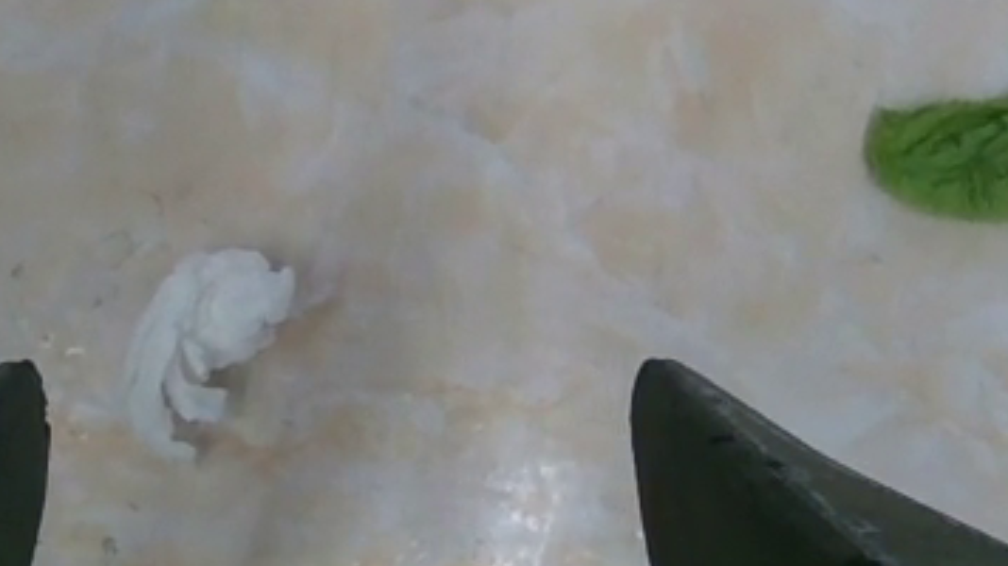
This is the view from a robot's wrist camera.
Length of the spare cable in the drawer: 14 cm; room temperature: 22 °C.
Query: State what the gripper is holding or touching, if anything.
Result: It isn't holding anything.
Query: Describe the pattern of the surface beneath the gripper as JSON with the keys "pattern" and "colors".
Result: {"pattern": "marbled, with soft blotches", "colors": ["beige", "pale grey", "light orange-brown"]}
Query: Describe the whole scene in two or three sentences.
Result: Two dark gripper fingers reach in from the bottom of the view over a pale, marbled surface. A crumpled white scrap lies on the left, and a fuzzy-looking green object is cut off by the right edge. A patch of light reflects off the surface near the bottom.
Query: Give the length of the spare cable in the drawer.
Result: 14 cm
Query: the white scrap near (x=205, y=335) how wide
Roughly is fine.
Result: 0.02m
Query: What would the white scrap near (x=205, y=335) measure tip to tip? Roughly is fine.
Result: 0.05m
